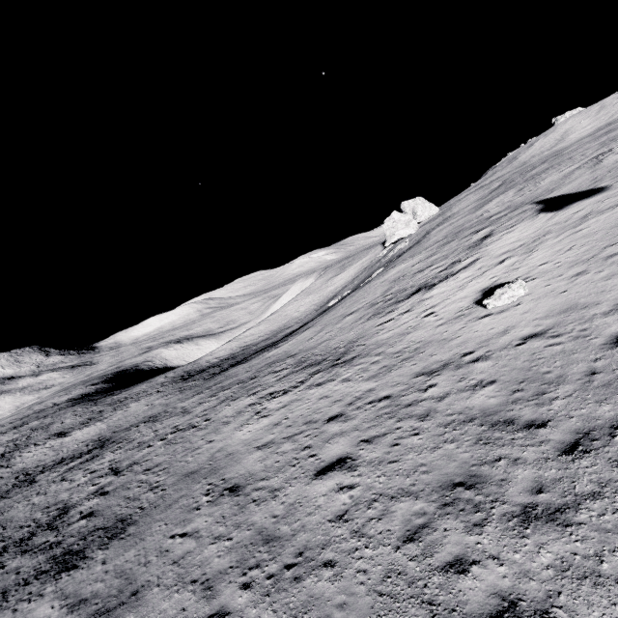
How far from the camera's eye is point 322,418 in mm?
14117

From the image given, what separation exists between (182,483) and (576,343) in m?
17.2

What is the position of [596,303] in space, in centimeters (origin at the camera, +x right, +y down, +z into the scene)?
(1023, -19, 1101)

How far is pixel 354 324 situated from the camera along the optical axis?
24938 millimetres

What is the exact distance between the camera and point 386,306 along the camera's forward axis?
24.3 m

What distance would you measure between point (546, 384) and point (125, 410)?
5319cm

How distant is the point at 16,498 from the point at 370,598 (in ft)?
114

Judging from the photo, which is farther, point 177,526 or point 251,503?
point 177,526

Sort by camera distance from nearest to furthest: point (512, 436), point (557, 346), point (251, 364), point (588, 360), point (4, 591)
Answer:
point (512, 436)
point (588, 360)
point (557, 346)
point (4, 591)
point (251, 364)

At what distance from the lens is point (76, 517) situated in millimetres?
16828

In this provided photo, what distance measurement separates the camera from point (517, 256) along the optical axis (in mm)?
18453

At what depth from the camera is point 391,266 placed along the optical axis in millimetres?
37719

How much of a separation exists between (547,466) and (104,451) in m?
33.3

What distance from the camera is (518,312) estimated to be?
13.3 meters

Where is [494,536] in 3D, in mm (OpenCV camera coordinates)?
(3682, 4505, 6121)

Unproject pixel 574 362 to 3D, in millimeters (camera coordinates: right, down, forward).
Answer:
(7895, 1596, 9203)

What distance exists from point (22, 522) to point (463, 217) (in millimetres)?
48715

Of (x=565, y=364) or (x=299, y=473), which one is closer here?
(x=565, y=364)

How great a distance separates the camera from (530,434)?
7.84 m

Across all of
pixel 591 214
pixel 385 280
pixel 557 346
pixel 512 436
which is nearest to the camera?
pixel 512 436

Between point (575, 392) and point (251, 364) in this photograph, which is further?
point (251, 364)

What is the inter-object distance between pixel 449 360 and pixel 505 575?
27.0 ft

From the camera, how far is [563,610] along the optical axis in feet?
15.5
